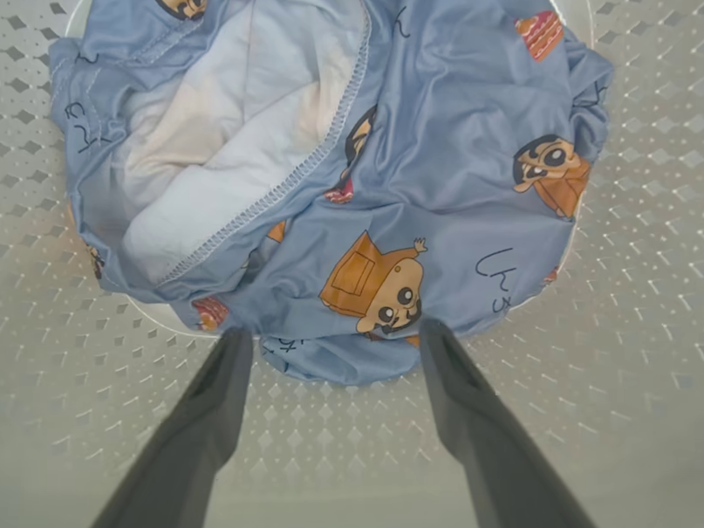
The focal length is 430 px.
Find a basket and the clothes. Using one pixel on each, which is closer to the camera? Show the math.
Basket: pixel (685, 236), depth ≈ 15.5 cm
Clothes: pixel (434, 167), depth ≈ 18.4 cm
Comparison: 15.5 < 18.4
Closer: basket
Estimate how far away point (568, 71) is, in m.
0.17
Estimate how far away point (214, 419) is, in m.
0.08
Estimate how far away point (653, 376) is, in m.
0.15
